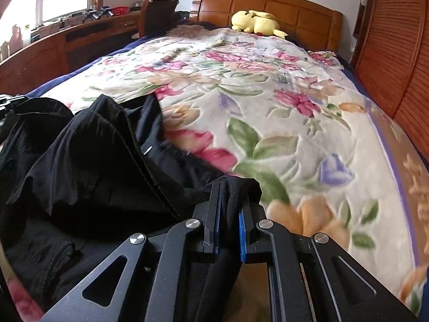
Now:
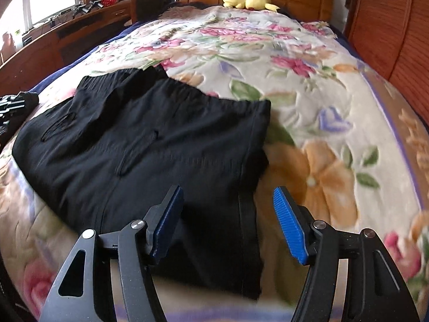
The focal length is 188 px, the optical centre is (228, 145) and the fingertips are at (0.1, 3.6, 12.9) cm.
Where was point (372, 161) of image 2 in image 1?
[371, 217]
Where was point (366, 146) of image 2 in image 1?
[366, 200]
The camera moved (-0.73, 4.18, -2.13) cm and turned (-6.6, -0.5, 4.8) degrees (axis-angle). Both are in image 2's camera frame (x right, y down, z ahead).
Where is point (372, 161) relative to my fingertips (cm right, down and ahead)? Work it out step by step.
Match in image 1: (371, 217)
Lens distortion: too large to triangulate
Depth ≈ 23.3 cm
Right of the camera ≈ 23.3 cm
Down from the camera ≈ 2.5 cm
From the fingertips = (right, down, depth) - fingertips = (23.3, 2.5, 23.3) - (0.1, 3.6, 12.9) = (23.2, -1.1, 10.4) cm
If I closed now, would that point be between the fingertips? no
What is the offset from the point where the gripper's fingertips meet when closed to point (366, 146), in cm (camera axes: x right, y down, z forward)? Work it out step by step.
Match in image 1: (366, 200)
Lens distortion: too large to triangulate
Depth ≈ 25.3 cm
Right of the camera ≈ 23.3 cm
Down from the camera ≈ 0.1 cm
From the fingertips = (right, down, depth) - fingertips = (23.3, 0.1, 25.3) - (0.1, 3.6, 12.9) = (23.2, -3.5, 12.4) cm
If I closed now, would that point be between the fingertips? no
